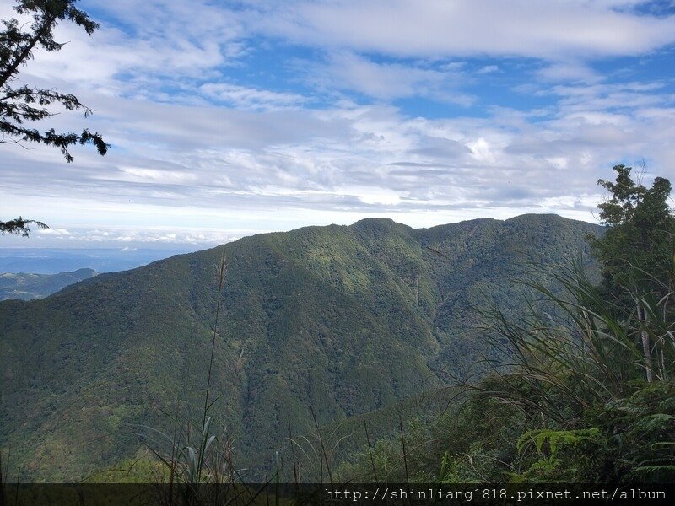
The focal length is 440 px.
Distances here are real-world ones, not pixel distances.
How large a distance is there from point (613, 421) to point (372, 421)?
6726 cm

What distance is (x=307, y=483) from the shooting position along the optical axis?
1880 mm

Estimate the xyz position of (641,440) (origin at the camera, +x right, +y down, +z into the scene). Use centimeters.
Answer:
(109, 68, 159)

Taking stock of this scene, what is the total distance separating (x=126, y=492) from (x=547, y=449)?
2.01 m

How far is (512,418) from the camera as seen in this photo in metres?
3.00

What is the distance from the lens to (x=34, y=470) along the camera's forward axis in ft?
192

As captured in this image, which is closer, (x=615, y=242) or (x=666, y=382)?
(x=666, y=382)

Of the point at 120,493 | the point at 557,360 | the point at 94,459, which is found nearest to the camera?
the point at 557,360

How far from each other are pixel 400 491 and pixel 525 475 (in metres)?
0.50

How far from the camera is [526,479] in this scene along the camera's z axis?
1683mm

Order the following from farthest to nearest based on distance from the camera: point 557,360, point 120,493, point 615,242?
point 615,242 → point 120,493 → point 557,360

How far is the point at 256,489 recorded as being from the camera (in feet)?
6.19

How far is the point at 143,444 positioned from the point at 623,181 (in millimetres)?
23640

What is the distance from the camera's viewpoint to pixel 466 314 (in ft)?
9.56

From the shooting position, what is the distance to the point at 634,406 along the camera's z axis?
163 centimetres

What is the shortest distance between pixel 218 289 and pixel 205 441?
2.29ft

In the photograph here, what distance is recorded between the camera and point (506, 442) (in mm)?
2506

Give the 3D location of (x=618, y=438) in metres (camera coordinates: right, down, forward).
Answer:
(0.99, 0.66, 1.57)

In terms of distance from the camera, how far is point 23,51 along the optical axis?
1007cm

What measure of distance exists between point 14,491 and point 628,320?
2708mm

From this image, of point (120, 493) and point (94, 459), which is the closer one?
point (120, 493)

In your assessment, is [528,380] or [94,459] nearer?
[528,380]

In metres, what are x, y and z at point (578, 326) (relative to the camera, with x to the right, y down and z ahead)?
(1.13, 0.35, 2.07)
